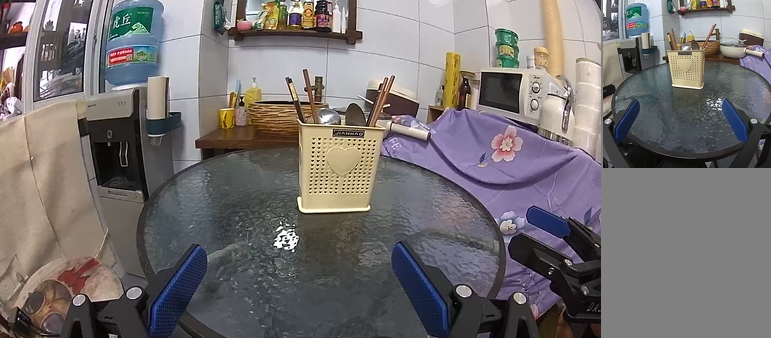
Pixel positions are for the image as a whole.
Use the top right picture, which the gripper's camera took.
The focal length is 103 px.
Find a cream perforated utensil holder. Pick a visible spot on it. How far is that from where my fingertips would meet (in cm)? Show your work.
Where the fingertips would meet: pixel (681, 98), depth ≈ 12.9 cm
Cream perforated utensil holder: pixel (687, 70), depth ≈ 39.3 cm
Ahead = object depth - fingertip depth = 39.3 - 12.9 = 26.4 cm
Right of the fingertips ≈ 2.3 cm
Down from the fingertips ≈ -3.6 cm
Total distance = √(ahead² + right² + down²) = √(26.4² + 2.3² + (-3.6)²) = 26.7 cm
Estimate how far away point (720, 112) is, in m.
0.265
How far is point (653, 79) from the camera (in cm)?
53.4
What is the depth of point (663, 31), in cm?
111.1
